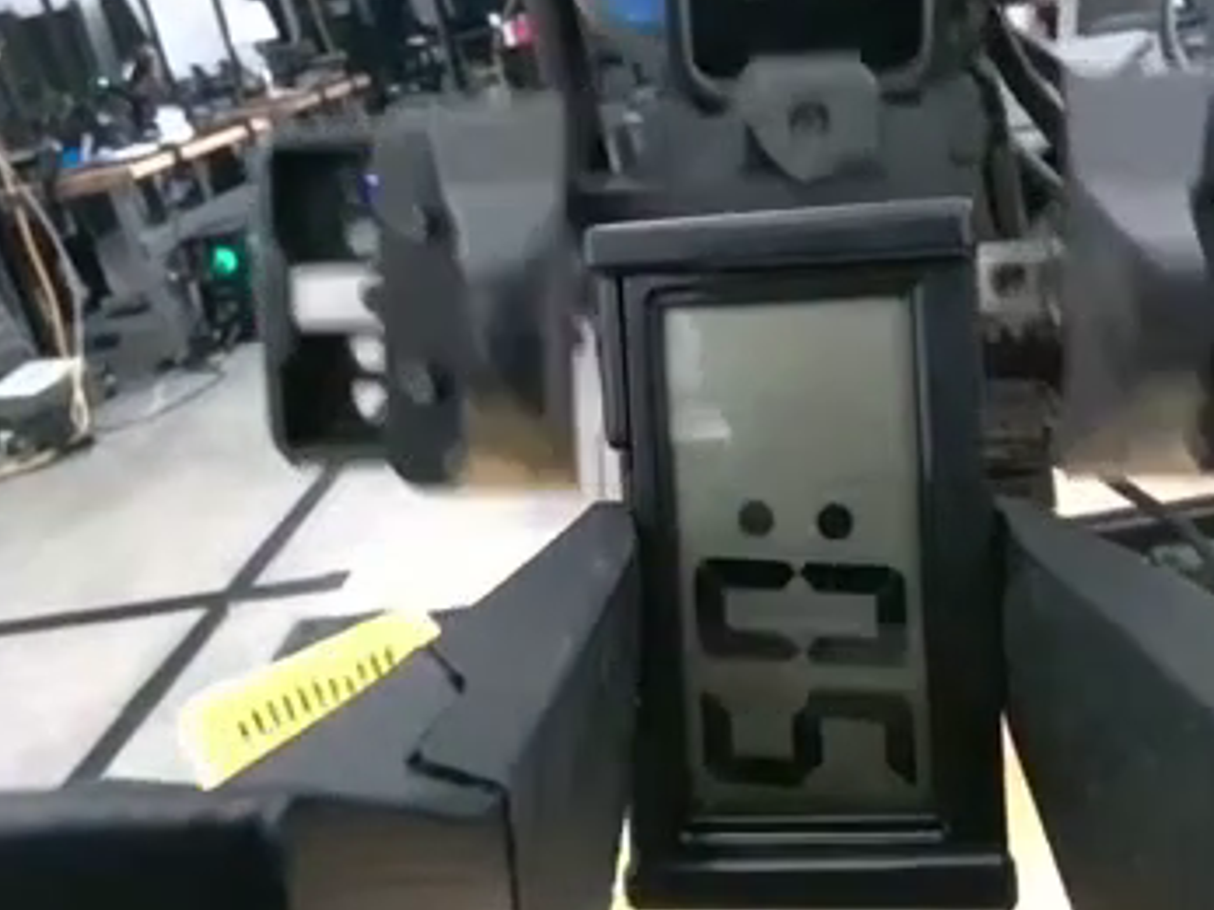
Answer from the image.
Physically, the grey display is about 43 millimetres in length.
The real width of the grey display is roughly 20 millimetres.
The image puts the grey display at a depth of 97 millimetres.
